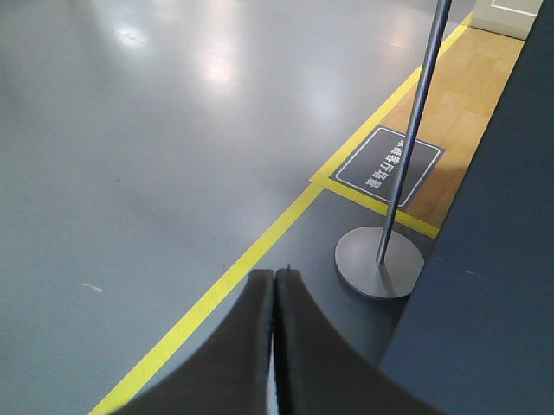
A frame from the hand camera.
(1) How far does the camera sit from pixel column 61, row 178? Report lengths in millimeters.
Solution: 1618
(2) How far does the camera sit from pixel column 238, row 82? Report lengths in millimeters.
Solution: 2147
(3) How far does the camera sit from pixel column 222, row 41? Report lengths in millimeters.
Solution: 2472
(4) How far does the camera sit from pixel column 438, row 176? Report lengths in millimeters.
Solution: 1639
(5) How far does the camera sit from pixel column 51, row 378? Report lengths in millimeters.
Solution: 1085
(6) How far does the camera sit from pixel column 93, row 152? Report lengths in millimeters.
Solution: 1730
